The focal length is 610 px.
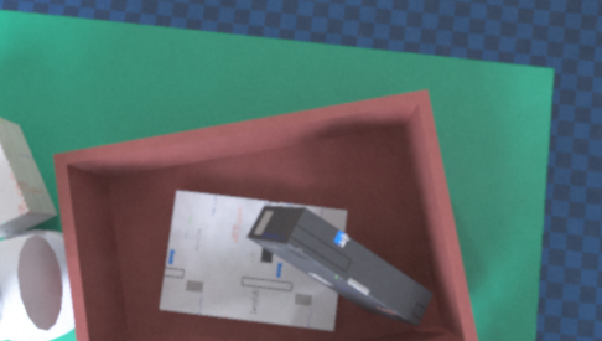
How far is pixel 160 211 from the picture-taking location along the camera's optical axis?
0.72 m

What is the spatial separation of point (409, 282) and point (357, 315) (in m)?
0.12

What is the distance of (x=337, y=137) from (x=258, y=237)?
18.3cm

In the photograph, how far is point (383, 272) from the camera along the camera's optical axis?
591 mm

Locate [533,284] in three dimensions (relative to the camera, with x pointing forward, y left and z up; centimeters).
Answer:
(69.7, -26.9, -13.2)

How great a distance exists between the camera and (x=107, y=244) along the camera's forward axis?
685mm

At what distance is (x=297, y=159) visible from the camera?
722 millimetres

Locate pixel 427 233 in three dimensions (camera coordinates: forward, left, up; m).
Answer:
(0.677, -0.142, -0.071)

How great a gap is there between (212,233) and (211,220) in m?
0.02

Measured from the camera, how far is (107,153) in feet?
2.00

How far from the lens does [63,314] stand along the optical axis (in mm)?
677

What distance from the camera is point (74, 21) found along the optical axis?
75.5 cm

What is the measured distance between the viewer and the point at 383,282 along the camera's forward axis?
590mm

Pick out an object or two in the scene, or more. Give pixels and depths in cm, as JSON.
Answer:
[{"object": "book", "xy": [239, 267], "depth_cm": 69.2}]
